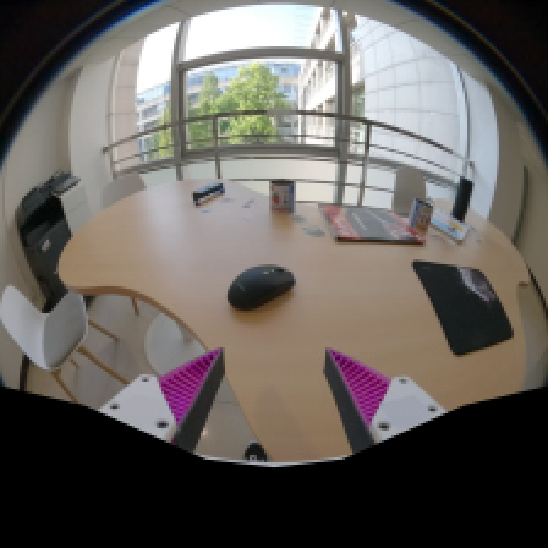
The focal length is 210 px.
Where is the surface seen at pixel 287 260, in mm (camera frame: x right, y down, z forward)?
(25, -25, 412)

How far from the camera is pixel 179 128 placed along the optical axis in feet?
4.890

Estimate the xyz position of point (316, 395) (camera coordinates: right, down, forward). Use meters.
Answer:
(0.048, 0.139, 0.212)

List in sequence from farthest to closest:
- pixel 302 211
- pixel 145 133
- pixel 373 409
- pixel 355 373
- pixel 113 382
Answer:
pixel 145 133, pixel 113 382, pixel 302 211, pixel 355 373, pixel 373 409

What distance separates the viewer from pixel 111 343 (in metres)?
1.008

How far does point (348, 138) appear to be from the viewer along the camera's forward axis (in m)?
1.485

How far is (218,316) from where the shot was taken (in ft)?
0.996

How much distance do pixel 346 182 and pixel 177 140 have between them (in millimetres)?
1630

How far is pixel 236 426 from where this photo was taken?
2.528ft

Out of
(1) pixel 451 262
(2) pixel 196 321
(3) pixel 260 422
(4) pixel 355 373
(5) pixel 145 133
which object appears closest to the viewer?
(4) pixel 355 373

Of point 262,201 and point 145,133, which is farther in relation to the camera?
point 145,133

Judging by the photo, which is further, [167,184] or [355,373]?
[167,184]

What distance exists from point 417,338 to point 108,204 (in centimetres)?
161.8

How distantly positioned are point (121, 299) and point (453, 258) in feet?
6.221

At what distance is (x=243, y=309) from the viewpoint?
31.1 centimetres

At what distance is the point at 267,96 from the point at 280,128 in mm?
337

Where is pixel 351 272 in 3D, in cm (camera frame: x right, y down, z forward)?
(14.3, -0.1, 38.1)

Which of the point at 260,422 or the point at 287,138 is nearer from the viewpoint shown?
the point at 260,422

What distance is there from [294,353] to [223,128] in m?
1.899

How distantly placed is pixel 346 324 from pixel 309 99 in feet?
6.207

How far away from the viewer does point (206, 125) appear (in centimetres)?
150.7

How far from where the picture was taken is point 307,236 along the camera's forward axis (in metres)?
0.484

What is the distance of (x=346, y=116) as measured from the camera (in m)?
1.326
